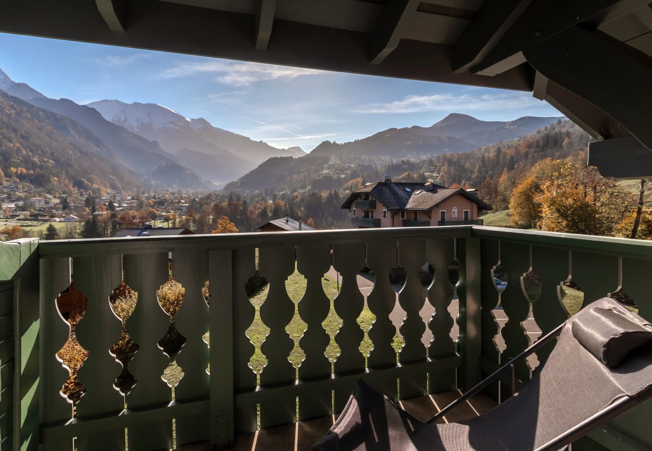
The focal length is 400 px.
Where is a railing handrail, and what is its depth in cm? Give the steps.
Pixel: (234, 241)
Opposite edges: (38, 247), (469, 231)
Size in the image = sqrt((469 - 38)^2 + (247 - 231)^2) = 431 px
Actual size: about 250.0 cm
Depth = focal length * actual size / size in the image = 400 * 250.0 / 431 = 232.0 cm
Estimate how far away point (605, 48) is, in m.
1.957
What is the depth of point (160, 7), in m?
2.292
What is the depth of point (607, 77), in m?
1.946
